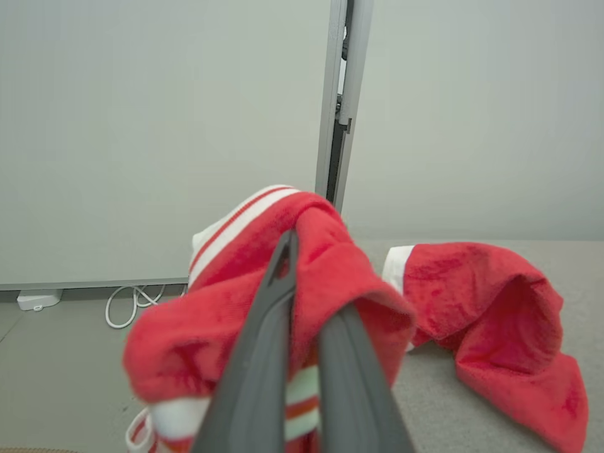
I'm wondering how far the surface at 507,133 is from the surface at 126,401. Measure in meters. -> 1.016 m.
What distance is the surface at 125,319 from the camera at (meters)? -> 0.778 m.
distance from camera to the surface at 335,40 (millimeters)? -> 576 mm.
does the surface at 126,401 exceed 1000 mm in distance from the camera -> No.
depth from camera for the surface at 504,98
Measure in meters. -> 0.664 m.
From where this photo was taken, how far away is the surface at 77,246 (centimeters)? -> 72.5 cm.
